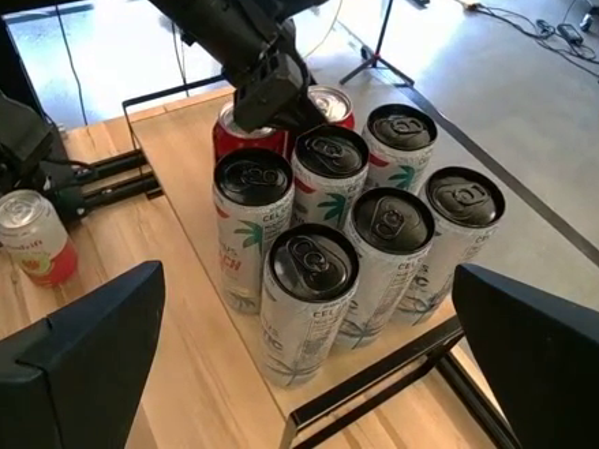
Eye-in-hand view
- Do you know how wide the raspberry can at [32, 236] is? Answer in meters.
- 0.064 m
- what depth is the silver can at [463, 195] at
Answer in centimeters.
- 30.2 cm
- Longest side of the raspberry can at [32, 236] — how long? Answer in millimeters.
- 127 mm
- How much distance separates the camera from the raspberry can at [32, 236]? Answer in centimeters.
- 48.3 cm
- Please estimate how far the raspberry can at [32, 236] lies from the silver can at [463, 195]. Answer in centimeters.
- 43.8 cm
